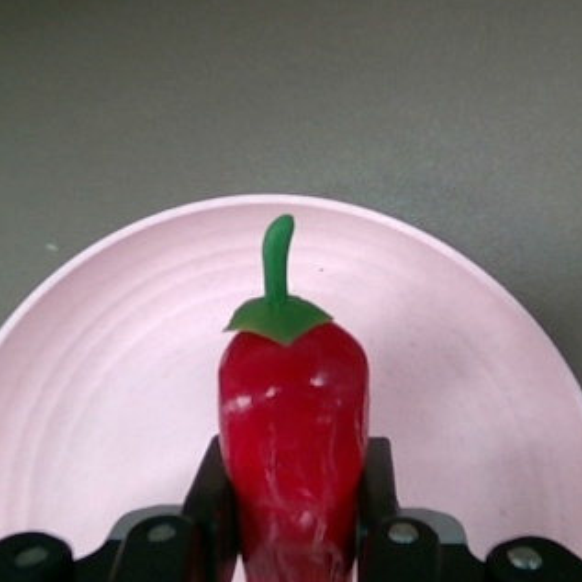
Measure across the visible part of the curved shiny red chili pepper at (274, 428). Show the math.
Physical size: about 2.8 cm
Edge pixels: (221, 428), (366, 428)
Size in the image = 366 - 221 = 145 px
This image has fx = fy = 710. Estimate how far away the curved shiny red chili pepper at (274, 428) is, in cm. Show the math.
Distance = focal length * physical size / size in the image = 710 * 2.8 / 145 = 13.7 cm
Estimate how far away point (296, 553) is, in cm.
12.7
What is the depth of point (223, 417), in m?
0.14
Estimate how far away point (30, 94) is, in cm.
24.7
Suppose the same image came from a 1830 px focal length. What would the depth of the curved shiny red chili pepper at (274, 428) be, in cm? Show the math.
Distance = focal length * physical size / size in the image = 1830 * 2.8 / 145 = 35.3 cm
